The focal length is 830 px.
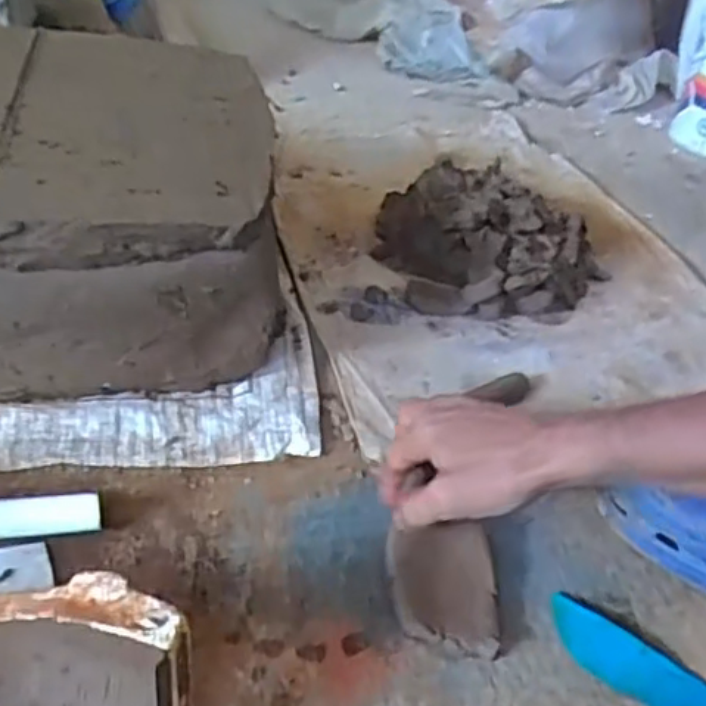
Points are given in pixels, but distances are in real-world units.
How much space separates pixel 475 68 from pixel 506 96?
0.09 metres

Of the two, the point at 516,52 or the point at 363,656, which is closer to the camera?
the point at 363,656

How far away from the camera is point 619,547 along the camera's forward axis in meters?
0.60

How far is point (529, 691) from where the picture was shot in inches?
19.73

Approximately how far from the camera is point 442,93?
1.35 m

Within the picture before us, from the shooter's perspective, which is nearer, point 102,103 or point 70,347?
point 70,347

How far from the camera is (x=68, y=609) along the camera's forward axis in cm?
42.6

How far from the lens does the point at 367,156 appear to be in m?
1.11

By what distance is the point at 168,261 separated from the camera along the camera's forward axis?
1.945 ft

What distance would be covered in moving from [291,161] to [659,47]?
0.68 metres

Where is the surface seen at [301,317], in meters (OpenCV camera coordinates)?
(-0.048, -0.033, 0.781)

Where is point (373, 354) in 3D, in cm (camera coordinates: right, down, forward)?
(1.9, 0.1, 75.0)

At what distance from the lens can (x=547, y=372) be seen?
741 mm

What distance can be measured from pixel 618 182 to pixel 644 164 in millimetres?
77

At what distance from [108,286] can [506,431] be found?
297 mm

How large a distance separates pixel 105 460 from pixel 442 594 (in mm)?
265

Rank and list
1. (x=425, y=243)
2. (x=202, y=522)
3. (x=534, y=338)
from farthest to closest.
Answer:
(x=425, y=243) → (x=534, y=338) → (x=202, y=522)

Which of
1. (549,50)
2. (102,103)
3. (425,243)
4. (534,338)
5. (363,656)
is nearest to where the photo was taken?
(363,656)

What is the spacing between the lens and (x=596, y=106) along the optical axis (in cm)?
130.9

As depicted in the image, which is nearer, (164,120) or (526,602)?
(526,602)

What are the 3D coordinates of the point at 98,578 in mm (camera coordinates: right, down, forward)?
(-132, 116, 431)

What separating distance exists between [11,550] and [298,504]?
0.634 ft

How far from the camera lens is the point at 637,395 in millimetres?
740
